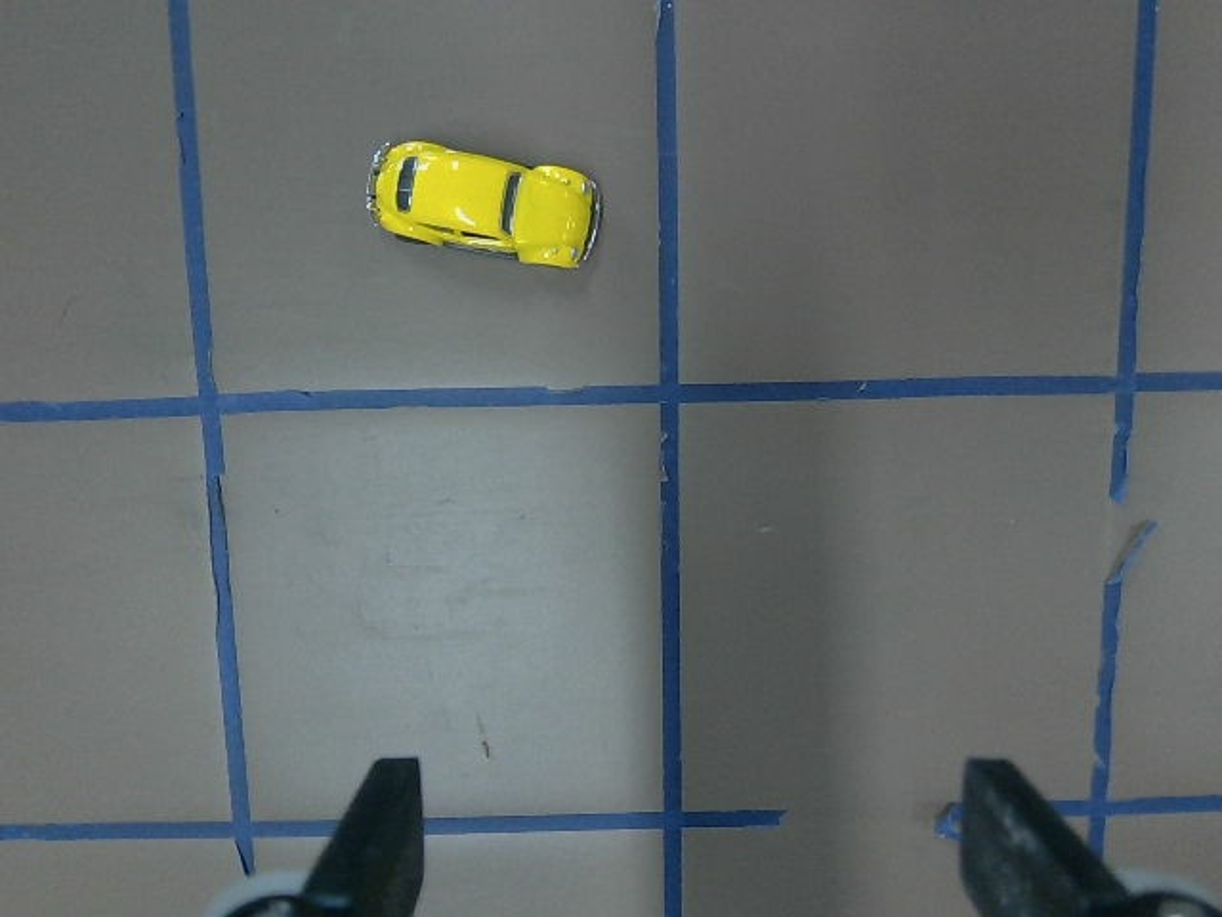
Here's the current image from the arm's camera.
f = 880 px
- How wide should I open the fingers to get around the car?
(A) 2.6cm
(B) 4.6cm
(C) 1.5cm
(D) 8.2cm
- B
- Estimate the camera's range to the car.
(A) 28.9cm
(B) 43.3cm
(C) 12.9cm
(D) 19.3cm
- B
- Can you estimate how long the car is?
(A) 6.1cm
(B) 11.6cm
- B
